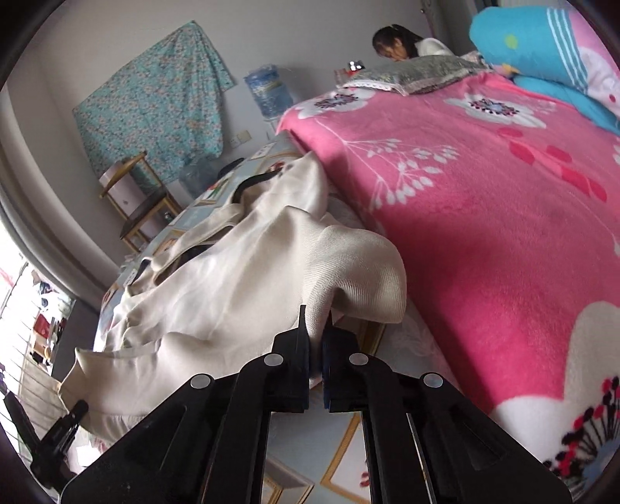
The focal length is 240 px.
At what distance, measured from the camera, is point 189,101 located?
1344mm

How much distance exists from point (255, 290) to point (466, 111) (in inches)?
19.87

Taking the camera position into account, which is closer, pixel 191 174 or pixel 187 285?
pixel 187 285

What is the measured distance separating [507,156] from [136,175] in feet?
7.18

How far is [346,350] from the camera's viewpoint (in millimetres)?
83

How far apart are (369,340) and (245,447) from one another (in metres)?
0.14

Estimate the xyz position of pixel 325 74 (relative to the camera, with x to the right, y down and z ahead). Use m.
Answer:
(0.071, -1.481, 1.559)

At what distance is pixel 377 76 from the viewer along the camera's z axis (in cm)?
52.5

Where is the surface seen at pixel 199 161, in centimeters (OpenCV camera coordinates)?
(-89.5, -70.2, 155.5)

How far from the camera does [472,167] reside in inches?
8.94

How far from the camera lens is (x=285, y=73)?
1.47 metres

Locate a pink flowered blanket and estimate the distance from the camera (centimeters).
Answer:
[485,217], 17.4 centimeters

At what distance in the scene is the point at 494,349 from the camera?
0.409ft

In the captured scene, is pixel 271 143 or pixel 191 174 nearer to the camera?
pixel 271 143

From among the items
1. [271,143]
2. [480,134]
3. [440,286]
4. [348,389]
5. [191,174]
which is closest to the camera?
[348,389]

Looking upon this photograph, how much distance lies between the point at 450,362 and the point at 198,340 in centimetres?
23.8

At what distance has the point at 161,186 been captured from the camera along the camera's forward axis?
1329 millimetres

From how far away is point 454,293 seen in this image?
165 mm
